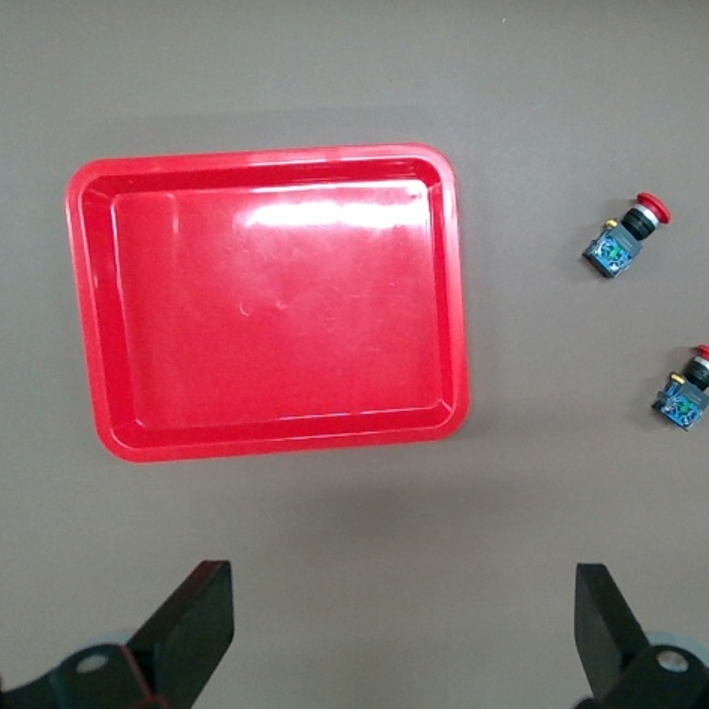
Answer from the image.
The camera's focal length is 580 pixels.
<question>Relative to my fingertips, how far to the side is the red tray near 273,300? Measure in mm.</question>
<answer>146 mm left</answer>
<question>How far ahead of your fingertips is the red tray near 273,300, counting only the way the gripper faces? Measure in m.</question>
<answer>0.378 m</answer>
